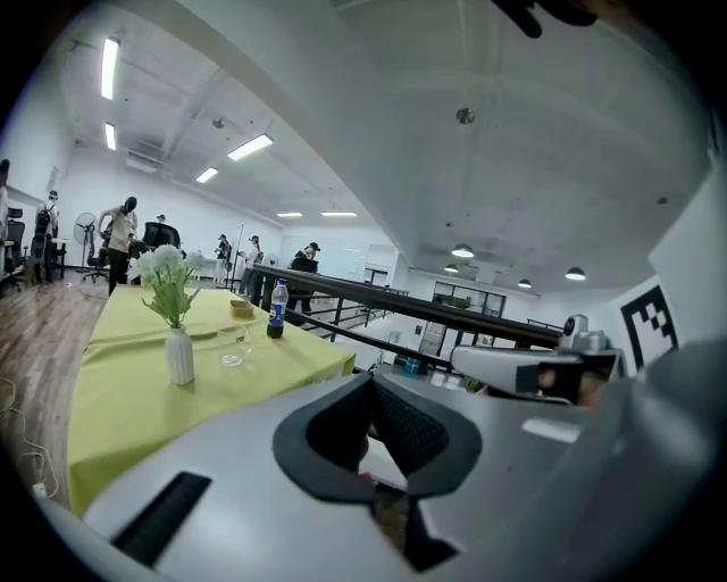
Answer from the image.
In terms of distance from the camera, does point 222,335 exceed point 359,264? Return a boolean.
False

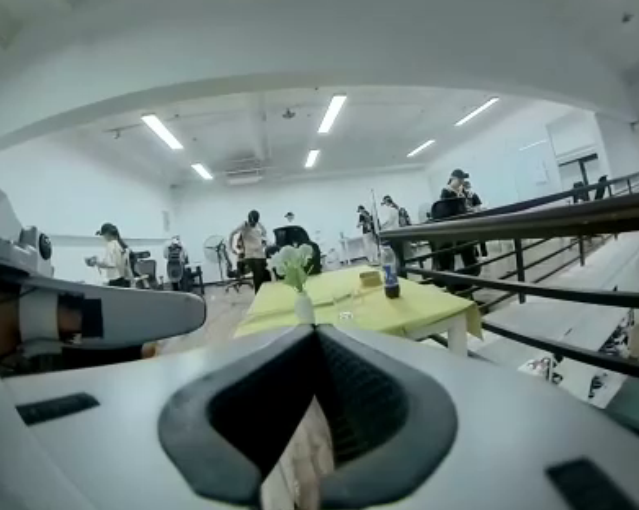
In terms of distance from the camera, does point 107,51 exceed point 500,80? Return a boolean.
False

